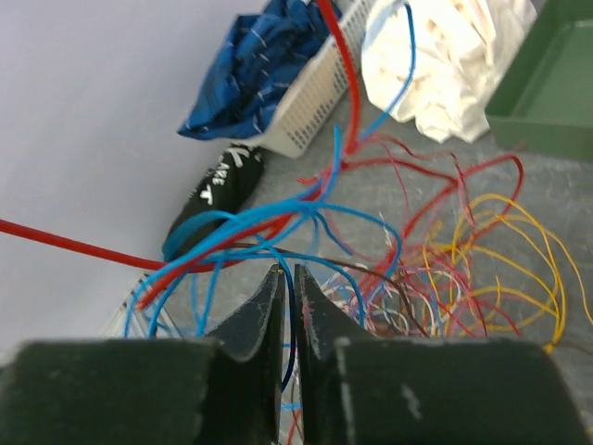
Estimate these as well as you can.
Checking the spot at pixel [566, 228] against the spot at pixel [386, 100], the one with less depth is the spot at pixel [566, 228].
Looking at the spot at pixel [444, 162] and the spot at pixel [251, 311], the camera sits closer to the spot at pixel [251, 311].
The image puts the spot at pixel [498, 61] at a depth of 42.1 cm.
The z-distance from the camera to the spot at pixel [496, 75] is 42.5 cm.
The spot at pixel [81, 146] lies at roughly 62.5 cm from the camera.
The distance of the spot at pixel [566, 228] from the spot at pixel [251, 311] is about 36.1 cm.
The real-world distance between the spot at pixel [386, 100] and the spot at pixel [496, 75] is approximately 13.5 cm.
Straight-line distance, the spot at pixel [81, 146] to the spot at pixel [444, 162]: 58.8 cm.
